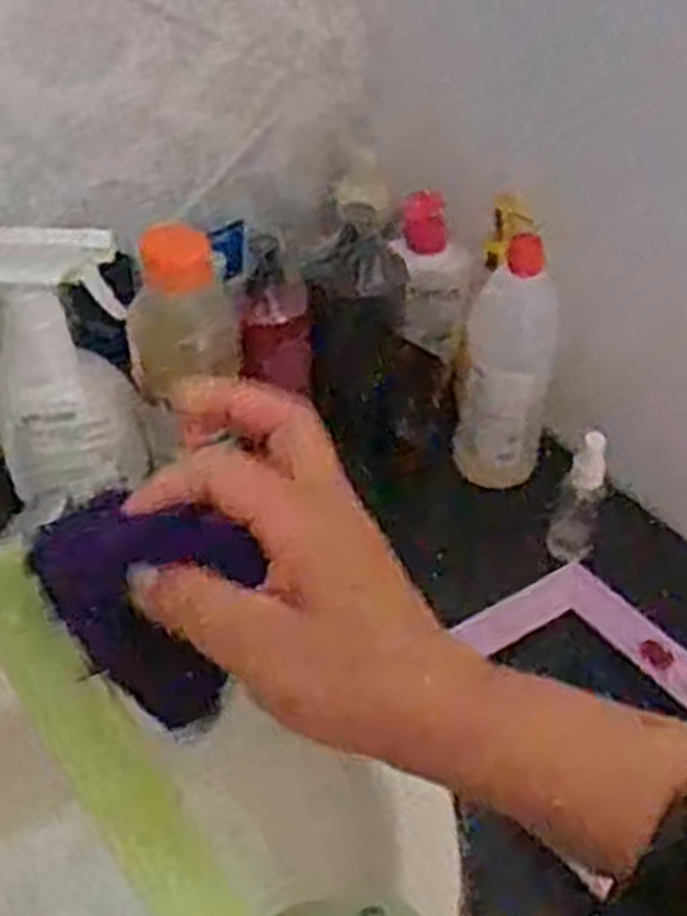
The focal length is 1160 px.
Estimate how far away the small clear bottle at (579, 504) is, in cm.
80.0
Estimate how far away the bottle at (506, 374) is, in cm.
82.1
